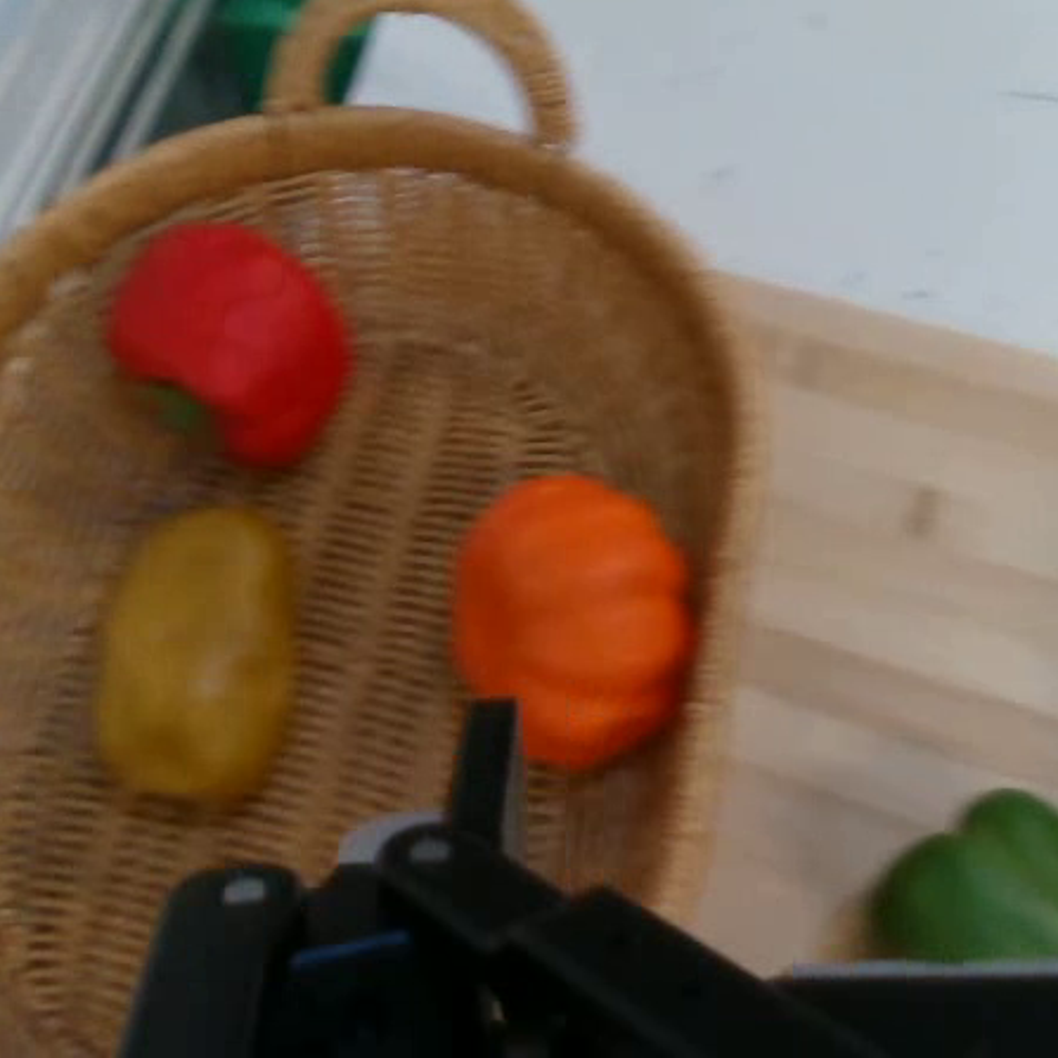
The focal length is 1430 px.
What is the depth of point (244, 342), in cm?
45.1
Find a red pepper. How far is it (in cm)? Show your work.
Location: (233, 342)
Edges: (138, 258), (333, 409)
Apparent size = sqrt((333 - 138)^2 + (409 - 258)^2) = 247 px
True size: about 7.8 cm
Distance = focal length * true size / apparent size = 1430 * 7.8 / 247 = 45.2 cm
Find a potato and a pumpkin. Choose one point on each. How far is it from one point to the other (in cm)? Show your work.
Potato: at (192, 654), depth: about 40.3 cm
Pumpkin: at (571, 614), depth: about 38.3 cm
Offset in the image plane: about 10.7 cm
Depth offset = 40.3 - 38.3 = 2.0 cm
Straight-line distance = sqrt(offset in the image plane^2 + depth offset^2) = sqrt(10.7^2 + 2.0^2) = 10.9 cm
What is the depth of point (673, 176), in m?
0.578
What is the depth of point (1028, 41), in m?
0.606
